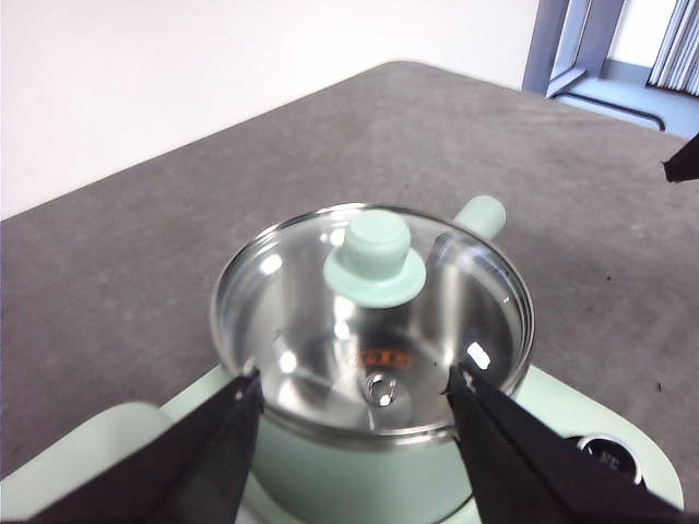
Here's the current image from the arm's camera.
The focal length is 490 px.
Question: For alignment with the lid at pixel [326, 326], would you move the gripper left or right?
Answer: left

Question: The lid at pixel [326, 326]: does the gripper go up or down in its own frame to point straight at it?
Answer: down

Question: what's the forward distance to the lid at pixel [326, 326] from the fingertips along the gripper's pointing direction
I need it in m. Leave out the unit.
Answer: 0.147

